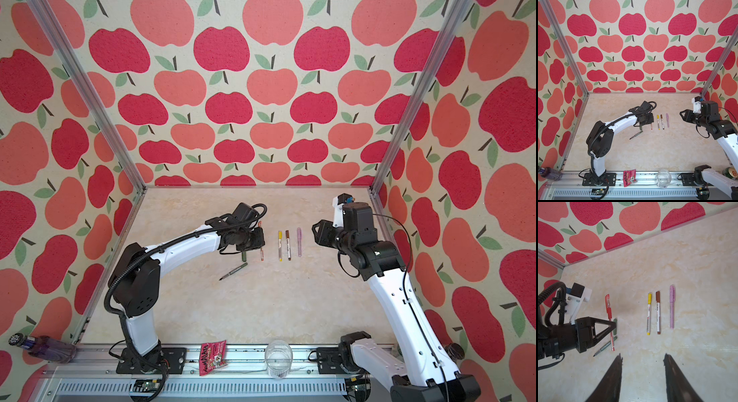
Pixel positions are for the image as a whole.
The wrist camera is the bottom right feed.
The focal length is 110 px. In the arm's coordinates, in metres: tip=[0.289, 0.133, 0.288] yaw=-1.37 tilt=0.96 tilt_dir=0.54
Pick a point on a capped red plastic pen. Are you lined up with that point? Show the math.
Capped red plastic pen: pixel (609, 312)
Spot straight below the gripper: (682, 352)
Error right in the image: about -0.170 m
Error up in the image: about 0.100 m
Image right, in the arm's axes = (cos(yaw), sin(yaw)) = (cos(-1.37), sin(-1.37)) = (0.199, -0.980)
Image up, in the arm's axes = (-sin(yaw), cos(yaw)) = (0.980, 0.199)
Move = error right * image right + error up * image up = -0.170 * (0.199, -0.980) + 0.100 * (0.980, 0.199) = (0.064, 0.186) m
Target = tip + move = (0.289, 0.133) + (0.064, 0.186) = (0.353, 0.319) m
Distance to move = sqrt(0.064^2 + 0.186^2) = 0.197 m
Lined up (within 0.02 m)? 0.197 >= 0.02, so no
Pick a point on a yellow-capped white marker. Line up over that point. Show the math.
Yellow-capped white marker: pixel (648, 314)
Spot straight below the gripper: (682, 352)
Error right in the image: about -0.096 m
Error up in the image: about 0.113 m
Image right, in the arm's axes = (cos(yaw), sin(yaw)) = (cos(-1.37), sin(-1.37)) = (0.199, -0.980)
Image up, in the arm's axes = (-sin(yaw), cos(yaw)) = (0.980, 0.199)
Move = error right * image right + error up * image up = -0.096 * (0.199, -0.980) + 0.113 * (0.980, 0.199) = (0.092, 0.117) m
Target = tip + move = (0.289, 0.133) + (0.092, 0.117) = (0.381, 0.250) m
Distance to move = sqrt(0.092^2 + 0.117^2) = 0.149 m
Already lined up (within 0.02 m)? 0.149 >= 0.02, so no
